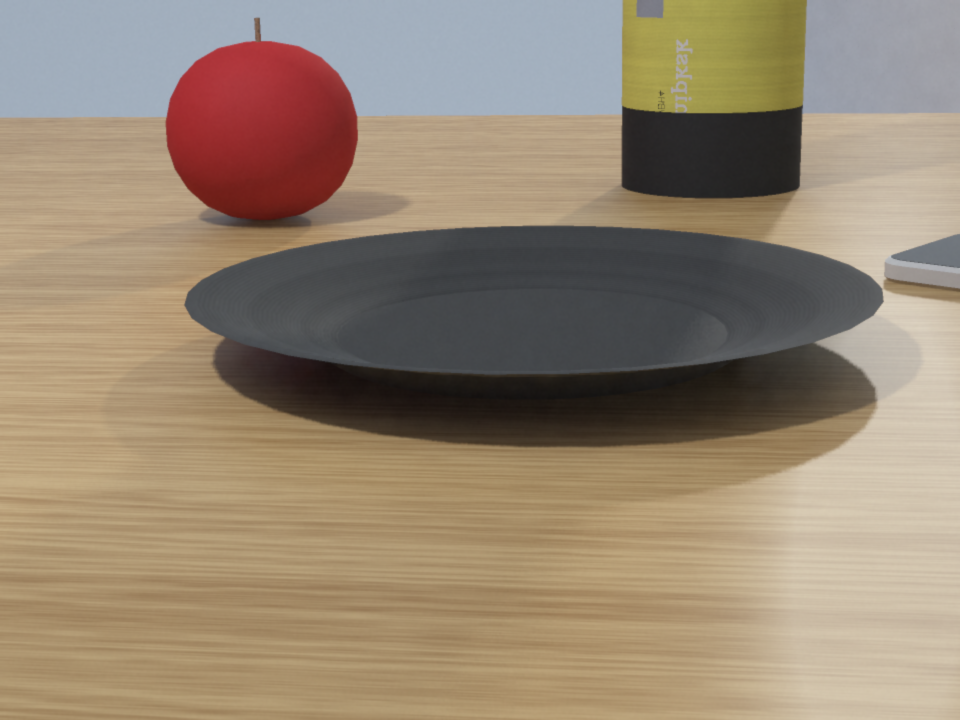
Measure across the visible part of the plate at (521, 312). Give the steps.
Real size ≈ 18.8 cm
Edge pixels: (192, 318), (879, 307)
Size in pixels = √((879 - 192)² + (318 - 307)²) = 687 px
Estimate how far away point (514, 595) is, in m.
0.28
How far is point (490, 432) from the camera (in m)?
0.38
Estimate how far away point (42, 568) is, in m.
0.30
